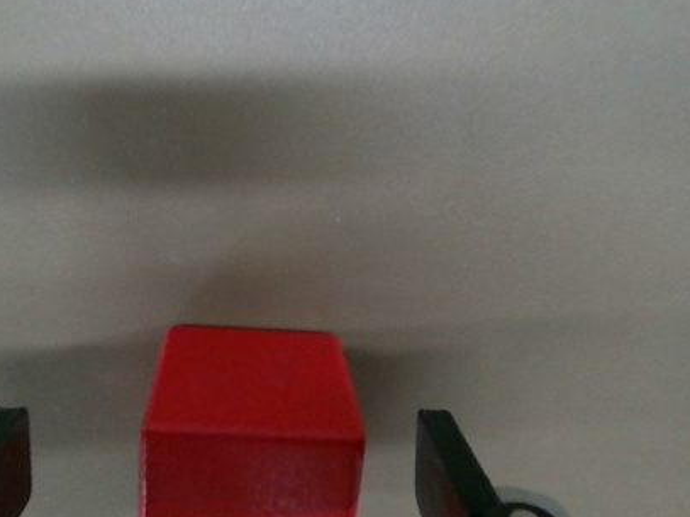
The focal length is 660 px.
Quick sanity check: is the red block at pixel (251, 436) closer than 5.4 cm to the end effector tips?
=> yes
